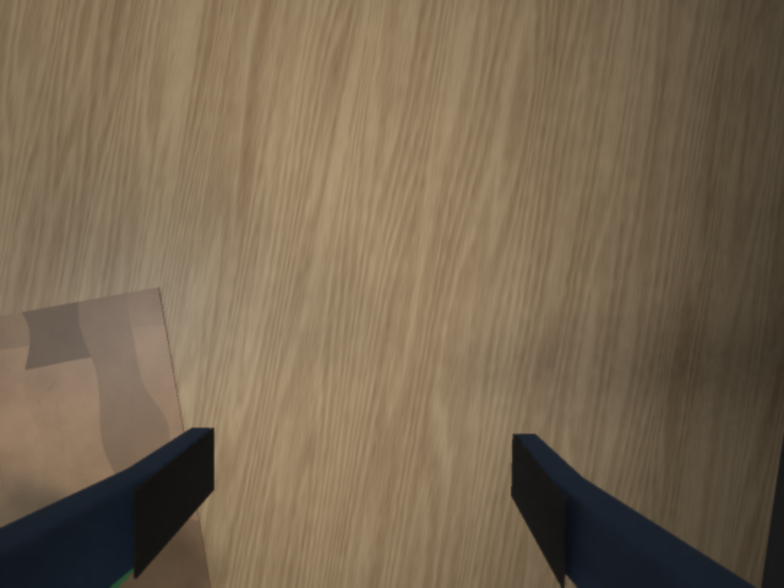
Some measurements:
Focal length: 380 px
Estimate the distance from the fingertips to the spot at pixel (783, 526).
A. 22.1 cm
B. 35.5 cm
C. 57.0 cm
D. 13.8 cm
B. 35.5 cm

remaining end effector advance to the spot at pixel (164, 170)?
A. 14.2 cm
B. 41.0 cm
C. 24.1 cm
A. 14.2 cm

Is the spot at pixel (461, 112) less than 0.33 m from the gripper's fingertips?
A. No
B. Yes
B. Yes

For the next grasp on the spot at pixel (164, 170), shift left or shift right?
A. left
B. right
A. left

